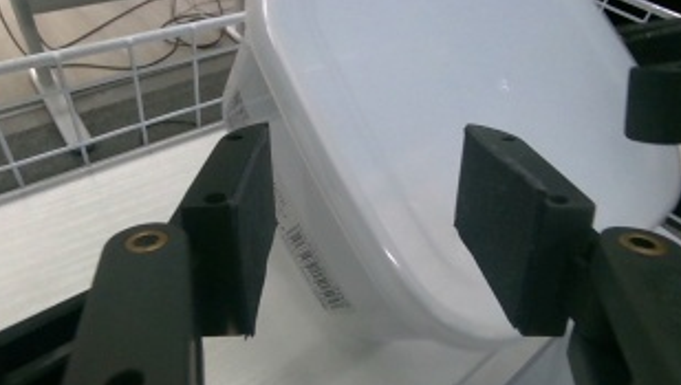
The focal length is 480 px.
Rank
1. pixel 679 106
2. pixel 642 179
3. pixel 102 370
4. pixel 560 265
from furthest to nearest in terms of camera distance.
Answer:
pixel 642 179
pixel 679 106
pixel 560 265
pixel 102 370

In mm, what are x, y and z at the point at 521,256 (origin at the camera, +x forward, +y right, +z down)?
(87, 33, 12)

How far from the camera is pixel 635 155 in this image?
0.229m

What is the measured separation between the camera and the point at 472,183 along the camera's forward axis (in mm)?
112

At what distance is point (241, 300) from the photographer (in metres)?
0.086

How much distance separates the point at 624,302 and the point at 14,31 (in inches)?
85.86

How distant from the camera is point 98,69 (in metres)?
1.698

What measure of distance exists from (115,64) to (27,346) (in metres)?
1.900

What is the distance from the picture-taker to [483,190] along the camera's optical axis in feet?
0.340

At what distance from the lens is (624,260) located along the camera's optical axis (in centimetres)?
7.0

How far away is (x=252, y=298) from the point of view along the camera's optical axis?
0.091m

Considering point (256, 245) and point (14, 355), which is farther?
point (256, 245)

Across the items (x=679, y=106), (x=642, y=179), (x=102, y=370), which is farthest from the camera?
(x=642, y=179)

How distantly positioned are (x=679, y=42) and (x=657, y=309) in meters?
0.158

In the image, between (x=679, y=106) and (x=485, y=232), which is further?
(x=679, y=106)

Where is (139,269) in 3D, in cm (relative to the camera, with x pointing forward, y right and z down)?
(7.0, -3.0, 1.1)

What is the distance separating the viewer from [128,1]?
77.77 inches

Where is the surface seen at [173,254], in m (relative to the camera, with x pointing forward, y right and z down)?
(0.074, -0.026, 0.010)

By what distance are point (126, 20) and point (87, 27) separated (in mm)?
151

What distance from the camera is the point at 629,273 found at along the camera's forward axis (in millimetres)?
68

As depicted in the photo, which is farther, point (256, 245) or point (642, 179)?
point (642, 179)

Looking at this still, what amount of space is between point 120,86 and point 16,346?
6.090ft

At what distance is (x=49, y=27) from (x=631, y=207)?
2.066m
